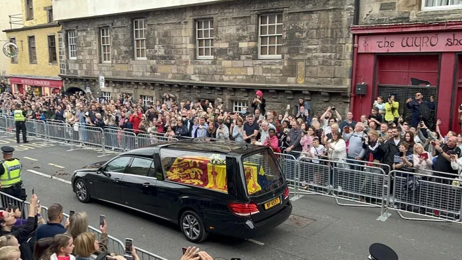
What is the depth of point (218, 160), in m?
7.051
